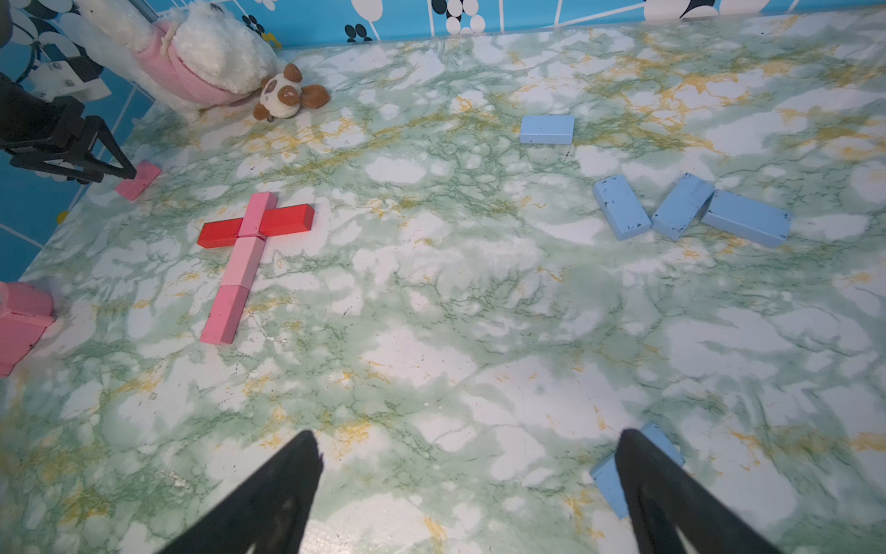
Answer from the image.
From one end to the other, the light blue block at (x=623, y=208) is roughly 0.063 meters.
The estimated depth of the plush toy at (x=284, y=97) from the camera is 0.449 meters.
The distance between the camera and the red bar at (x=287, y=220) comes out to 0.378 meters.
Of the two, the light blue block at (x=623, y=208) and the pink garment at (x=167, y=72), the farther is the pink garment.
